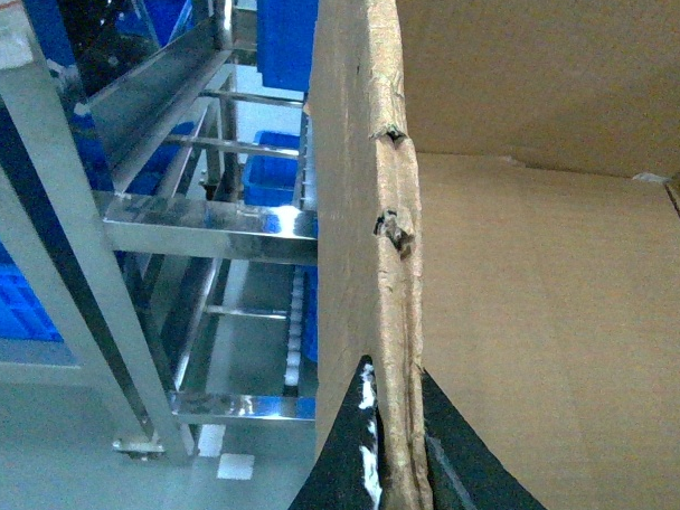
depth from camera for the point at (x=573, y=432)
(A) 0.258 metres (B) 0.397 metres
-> A
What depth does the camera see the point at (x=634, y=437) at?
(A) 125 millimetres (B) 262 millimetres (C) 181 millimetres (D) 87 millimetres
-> B
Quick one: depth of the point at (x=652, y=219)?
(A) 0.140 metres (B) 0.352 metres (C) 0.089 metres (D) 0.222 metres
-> B
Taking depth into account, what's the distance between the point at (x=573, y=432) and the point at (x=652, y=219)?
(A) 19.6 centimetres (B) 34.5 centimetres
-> A
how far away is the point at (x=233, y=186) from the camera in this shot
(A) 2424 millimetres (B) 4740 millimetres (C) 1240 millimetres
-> C
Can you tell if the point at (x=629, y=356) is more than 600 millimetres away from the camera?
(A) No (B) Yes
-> A
